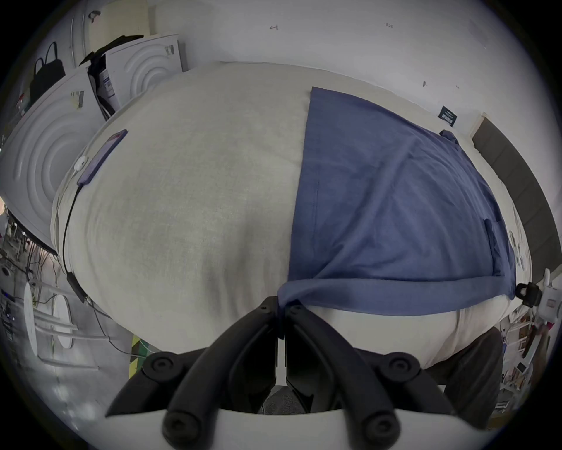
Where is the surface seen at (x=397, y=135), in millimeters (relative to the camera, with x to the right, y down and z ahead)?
(247, -194, 264)

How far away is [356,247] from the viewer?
0.160m

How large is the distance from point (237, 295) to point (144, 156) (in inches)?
10.02

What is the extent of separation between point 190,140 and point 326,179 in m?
0.203

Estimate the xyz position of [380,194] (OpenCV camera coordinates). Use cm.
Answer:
(13.1, -4.1, 19.1)

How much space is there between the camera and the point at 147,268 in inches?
4.81

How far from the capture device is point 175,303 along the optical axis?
11.3 cm

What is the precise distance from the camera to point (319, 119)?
23.9cm

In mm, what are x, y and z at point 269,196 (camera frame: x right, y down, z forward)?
(-12, -29, 162)

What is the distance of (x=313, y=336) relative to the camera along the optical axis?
70 mm

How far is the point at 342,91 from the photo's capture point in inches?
14.22

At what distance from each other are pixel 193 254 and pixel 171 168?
0.125 m

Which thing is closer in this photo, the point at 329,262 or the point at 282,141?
the point at 329,262

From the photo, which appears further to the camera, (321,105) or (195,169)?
(321,105)

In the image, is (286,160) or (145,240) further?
(286,160)

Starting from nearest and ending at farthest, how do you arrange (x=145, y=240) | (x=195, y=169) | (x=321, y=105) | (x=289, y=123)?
(x=145, y=240), (x=195, y=169), (x=289, y=123), (x=321, y=105)

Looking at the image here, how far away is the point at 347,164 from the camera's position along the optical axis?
0.212 metres

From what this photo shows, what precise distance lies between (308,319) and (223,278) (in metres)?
0.076

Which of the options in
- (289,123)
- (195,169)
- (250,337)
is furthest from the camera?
(289,123)

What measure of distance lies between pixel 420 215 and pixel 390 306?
5.60 inches

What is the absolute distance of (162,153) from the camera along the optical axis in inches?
7.53

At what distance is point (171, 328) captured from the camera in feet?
0.338

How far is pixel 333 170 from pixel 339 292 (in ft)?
0.490
